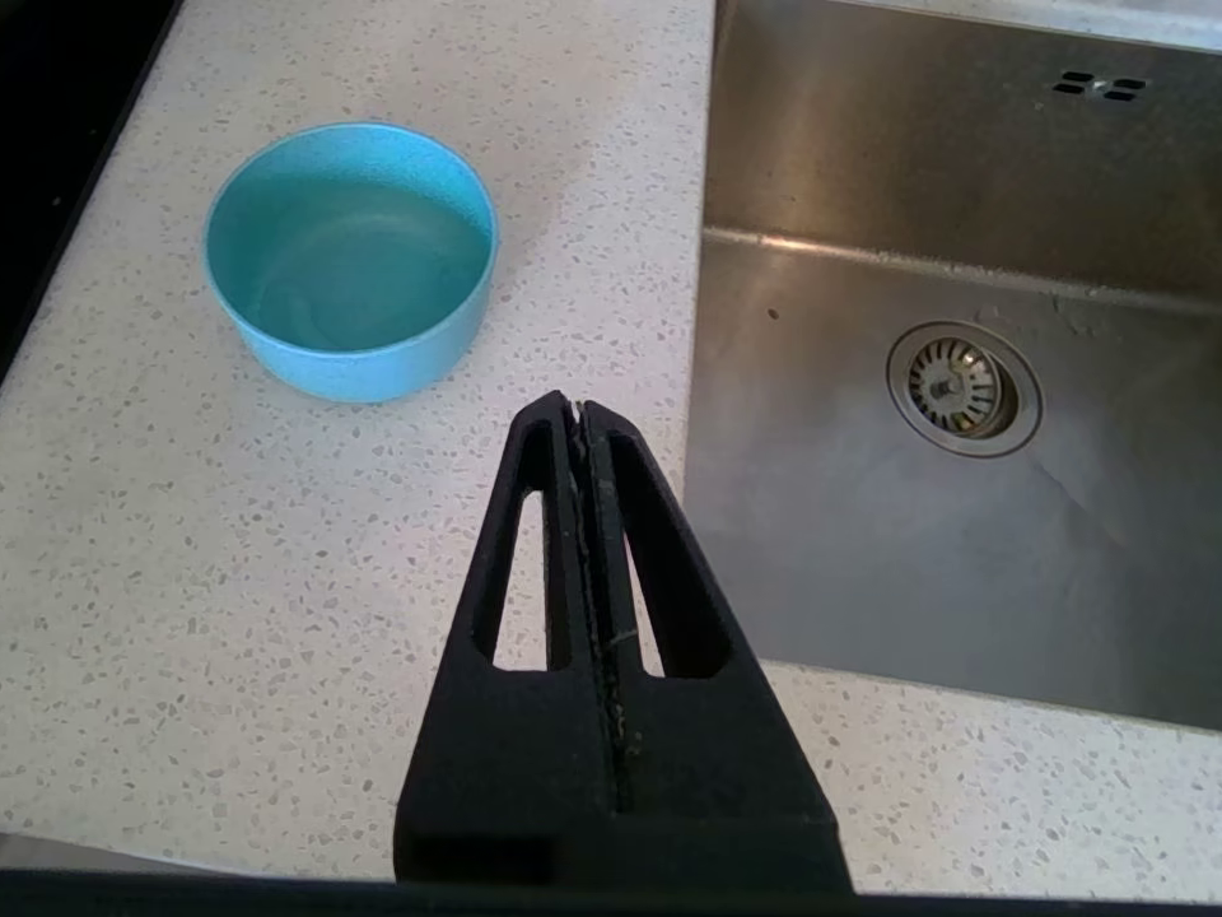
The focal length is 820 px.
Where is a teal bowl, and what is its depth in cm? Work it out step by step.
Position in the image: (349, 224)
Opposite edges: (205, 263), (493, 263)
Size in pixels = 493 - 205 = 288 px
True size: about 12.2 cm
Depth = focal length * true size / size in pixels = 820 * 12.2 / 288 = 34.7 cm
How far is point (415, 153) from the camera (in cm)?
35.7
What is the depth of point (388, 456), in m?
0.35
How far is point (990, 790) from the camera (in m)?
0.30
